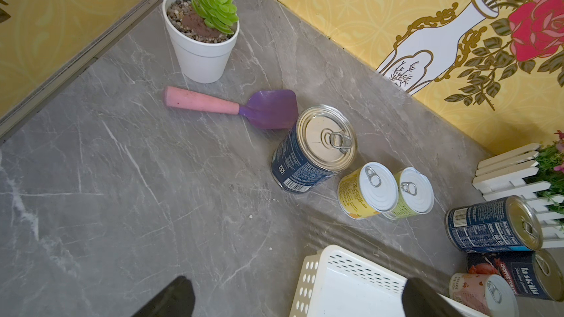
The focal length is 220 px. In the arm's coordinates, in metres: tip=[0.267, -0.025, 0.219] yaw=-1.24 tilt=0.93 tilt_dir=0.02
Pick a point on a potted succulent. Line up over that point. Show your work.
Potted succulent: at (201, 17)
Where the gripper would land: (229, 272)
Error right in the picture ≈ -0.078 m
Error up in the picture ≈ 0.287 m
Picture right, in the arm's axes = (cos(yaw), sin(yaw)) = (cos(-1.24), sin(-1.24)) = (0.325, -0.946)
Picture up, in the arm's axes = (-sin(yaw), cos(yaw)) = (0.946, 0.325)
Move = error right × picture right + error up × picture up = -0.078 × (0.325, -0.946) + 0.287 × (0.946, 0.325) = (0.246, 0.167) m
New position = tip + move = (0.267, -0.025) + (0.246, 0.167) = (0.513, 0.142) m
Length of the move = √(0.246² + 0.167²) = 0.297 m
Lined up before the move (within 0.02 m)? 0.297 ≥ 0.02, so no
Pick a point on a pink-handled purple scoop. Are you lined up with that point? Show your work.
Pink-handled purple scoop: at (269, 110)
Where the gripper would land: (229, 272)
Error right in the picture ≈ 0.040 m
Error up in the picture ≈ 0.233 m
Picture right, in the arm's axes = (cos(yaw), sin(yaw)) = (cos(-1.24), sin(-1.24)) = (0.325, -0.946)
Picture up, in the arm's axes = (-sin(yaw), cos(yaw)) = (0.946, 0.325)
Move = error right × picture right + error up × picture up = 0.040 × (0.325, -0.946) + 0.233 × (0.946, 0.325) = (0.233, 0.038) m
New position = tip + move = (0.267, -0.025) + (0.233, 0.038) = (0.500, 0.013) m
Length of the move = √(0.233² + 0.038²) = 0.236 m
Lined up (within 0.02 m)? 0.236 ≥ 0.02, so no
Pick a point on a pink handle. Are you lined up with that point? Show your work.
Pink handle: at (183, 99)
Where the gripper would land: (229, 272)
Error right in the picture ≈ -0.086 m
Error up in the picture ≈ 0.204 m
Picture right, in the arm's axes = (cos(yaw), sin(yaw)) = (cos(-1.24), sin(-1.24)) = (0.325, -0.946)
Picture up, in the arm's axes = (-sin(yaw), cos(yaw)) = (0.946, 0.325)
Move = error right × picture right + error up × picture up = -0.086 × (0.325, -0.946) + 0.204 × (0.946, 0.325) = (0.165, 0.148) m
New position = tip + move = (0.267, -0.025) + (0.165, 0.148) = (0.432, 0.123) m
Length of the move = √(0.165² + 0.148²) = 0.222 m
Lined up (within 0.02 m)? 0.222 ≥ 0.02, so no
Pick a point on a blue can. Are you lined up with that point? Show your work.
Blue can: at (496, 225)
Where the gripper would land: (229, 272)
Error right in the picture ≈ 0.422 m
Error up in the picture ≈ 0.063 m
Picture right, in the arm's axes = (cos(yaw), sin(yaw)) = (cos(-1.24), sin(-1.24)) = (0.325, -0.946)
Picture up, in the arm's axes = (-sin(yaw), cos(yaw)) = (0.946, 0.325)
Move = error right × picture right + error up × picture up = 0.422 × (0.325, -0.946) + 0.063 × (0.946, 0.325) = (0.197, -0.379) m
New position = tip + move = (0.267, -0.025) + (0.197, -0.379) = (0.464, -0.404) m
Length of the move = √(0.197² + (-0.379)²) = 0.427 m
Lined up (within 0.02 m)? 0.427 ≥ 0.02, so no
